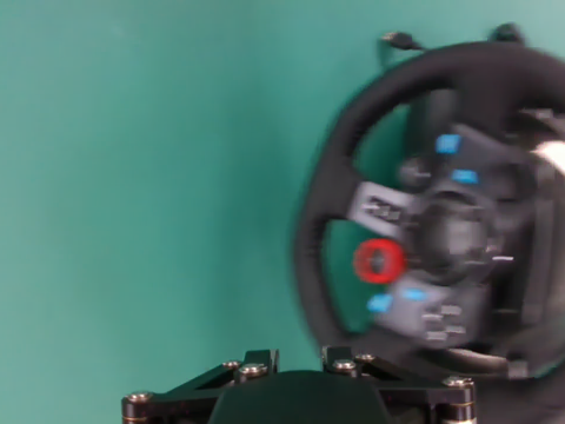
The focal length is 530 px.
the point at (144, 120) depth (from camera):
21.0 in.
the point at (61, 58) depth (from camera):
20.8 in.
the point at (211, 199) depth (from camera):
21.3 in.
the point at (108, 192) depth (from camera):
21.0 in.
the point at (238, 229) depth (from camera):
21.4 in.
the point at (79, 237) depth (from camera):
21.0 in.
